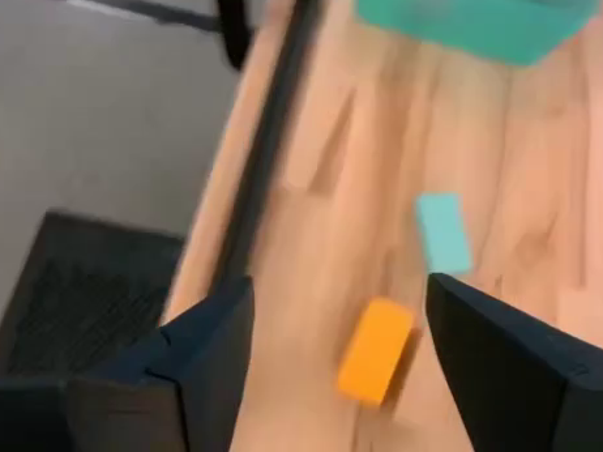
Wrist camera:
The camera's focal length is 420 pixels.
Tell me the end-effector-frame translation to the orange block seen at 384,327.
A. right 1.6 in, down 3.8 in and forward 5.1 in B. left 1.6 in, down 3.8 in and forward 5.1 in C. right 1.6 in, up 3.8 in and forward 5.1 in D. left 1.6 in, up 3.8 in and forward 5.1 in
A
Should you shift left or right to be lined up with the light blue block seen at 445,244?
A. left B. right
B
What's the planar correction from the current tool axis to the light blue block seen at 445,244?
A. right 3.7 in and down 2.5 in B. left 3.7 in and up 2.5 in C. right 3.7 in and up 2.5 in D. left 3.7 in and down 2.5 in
A
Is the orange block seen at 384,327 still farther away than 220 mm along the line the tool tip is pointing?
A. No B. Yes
A
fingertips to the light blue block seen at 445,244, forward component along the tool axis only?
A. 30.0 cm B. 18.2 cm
B
